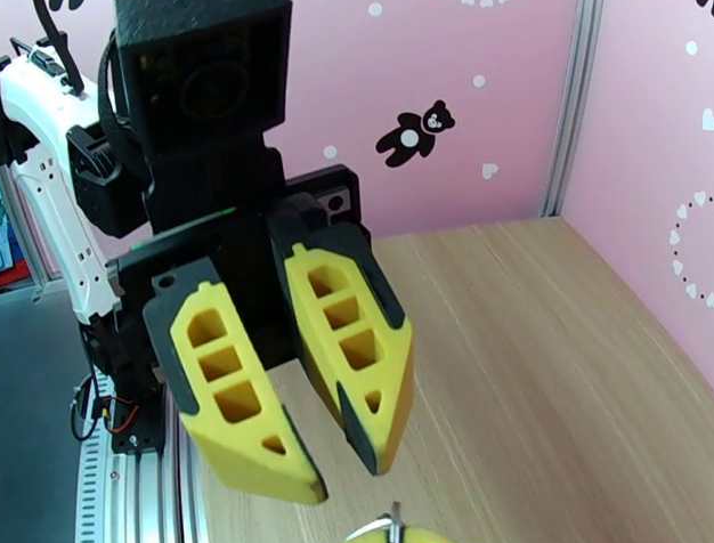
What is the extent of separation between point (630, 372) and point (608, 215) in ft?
1.104

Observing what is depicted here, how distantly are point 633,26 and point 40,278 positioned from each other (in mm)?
1138

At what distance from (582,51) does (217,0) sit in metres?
0.870

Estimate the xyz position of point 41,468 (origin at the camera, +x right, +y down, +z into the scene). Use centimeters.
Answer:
(-39.8, 22.8, 44.9)

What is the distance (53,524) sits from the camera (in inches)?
15.49

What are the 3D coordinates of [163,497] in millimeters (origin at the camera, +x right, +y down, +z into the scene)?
(-216, 239, 446)

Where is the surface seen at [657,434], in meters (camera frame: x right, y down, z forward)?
(0.381, 0.200, 0.493)

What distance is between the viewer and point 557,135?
87.1cm

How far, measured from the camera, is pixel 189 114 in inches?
4.41

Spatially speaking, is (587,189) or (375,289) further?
(587,189)

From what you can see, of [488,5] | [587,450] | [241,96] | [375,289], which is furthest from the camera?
[488,5]

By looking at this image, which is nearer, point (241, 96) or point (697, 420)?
point (241, 96)

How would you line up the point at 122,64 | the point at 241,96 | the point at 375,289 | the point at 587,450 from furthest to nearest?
the point at 587,450 > the point at 375,289 > the point at 241,96 > the point at 122,64

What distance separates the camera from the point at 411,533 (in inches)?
3.19

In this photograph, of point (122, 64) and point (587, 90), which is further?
point (587, 90)

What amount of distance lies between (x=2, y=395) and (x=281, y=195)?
0.649 meters

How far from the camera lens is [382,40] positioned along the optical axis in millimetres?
712

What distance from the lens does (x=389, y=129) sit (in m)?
0.802

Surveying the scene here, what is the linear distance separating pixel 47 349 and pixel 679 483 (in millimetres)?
896

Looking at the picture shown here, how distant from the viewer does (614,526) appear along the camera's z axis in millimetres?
402

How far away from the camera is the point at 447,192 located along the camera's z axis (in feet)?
2.930

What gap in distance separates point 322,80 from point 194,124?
0.670 metres

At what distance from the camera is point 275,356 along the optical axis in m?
0.186
